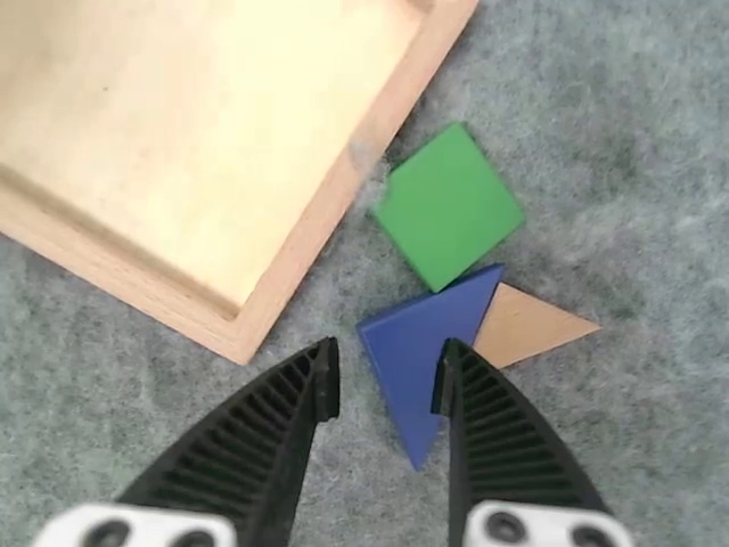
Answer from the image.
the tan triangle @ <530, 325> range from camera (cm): 15.7
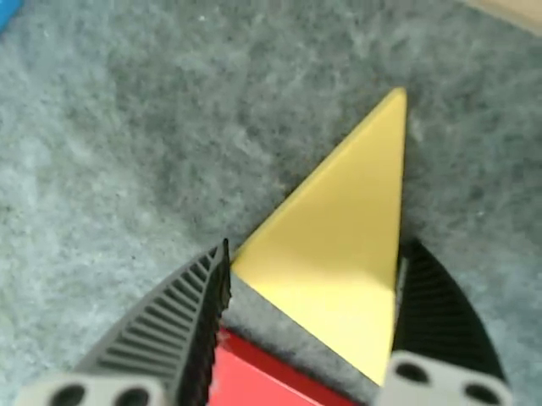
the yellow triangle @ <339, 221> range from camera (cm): 11.3
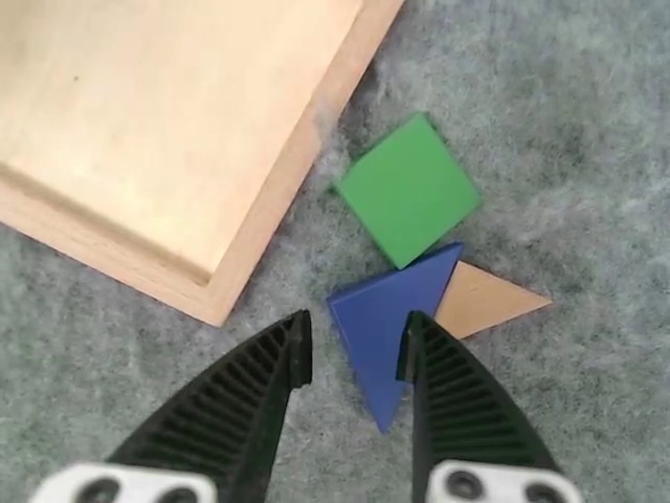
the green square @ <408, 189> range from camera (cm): 15.1
